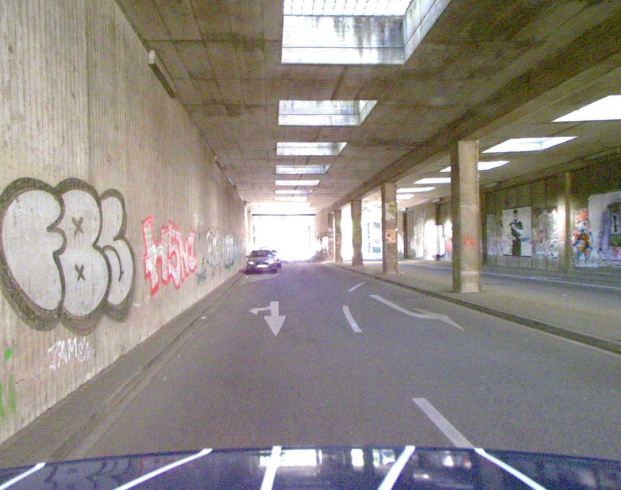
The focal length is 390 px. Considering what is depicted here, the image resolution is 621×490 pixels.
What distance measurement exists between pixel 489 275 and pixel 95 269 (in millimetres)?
18294

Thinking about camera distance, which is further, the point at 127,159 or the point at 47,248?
the point at 127,159

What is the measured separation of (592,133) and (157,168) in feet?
43.1

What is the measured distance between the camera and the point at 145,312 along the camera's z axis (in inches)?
245

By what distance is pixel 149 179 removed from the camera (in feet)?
21.8

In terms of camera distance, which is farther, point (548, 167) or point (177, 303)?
point (548, 167)

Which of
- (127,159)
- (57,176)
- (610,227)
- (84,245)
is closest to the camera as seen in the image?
(57,176)

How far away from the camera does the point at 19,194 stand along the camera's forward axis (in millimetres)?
3101

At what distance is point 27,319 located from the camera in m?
3.12

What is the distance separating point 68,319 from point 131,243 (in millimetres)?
2039

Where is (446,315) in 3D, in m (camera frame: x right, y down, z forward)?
(2.93, 1.56, 8.99)

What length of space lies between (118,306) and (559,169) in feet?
66.2

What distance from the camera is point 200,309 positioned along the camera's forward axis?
998cm

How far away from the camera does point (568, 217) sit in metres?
18.7

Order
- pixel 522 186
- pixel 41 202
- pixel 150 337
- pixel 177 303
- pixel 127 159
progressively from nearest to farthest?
pixel 41 202, pixel 127 159, pixel 150 337, pixel 177 303, pixel 522 186

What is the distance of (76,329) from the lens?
13.0 feet

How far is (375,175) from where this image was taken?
1901 centimetres

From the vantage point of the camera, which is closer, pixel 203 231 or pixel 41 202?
pixel 41 202

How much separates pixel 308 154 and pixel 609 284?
11.8 metres

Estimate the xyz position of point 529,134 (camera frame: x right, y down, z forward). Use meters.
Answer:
(6.54, -3.37, 12.70)

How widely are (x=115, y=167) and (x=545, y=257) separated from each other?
2100 centimetres

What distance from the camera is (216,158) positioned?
14407mm

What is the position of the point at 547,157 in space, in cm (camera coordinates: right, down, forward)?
(932, -351, 1673)
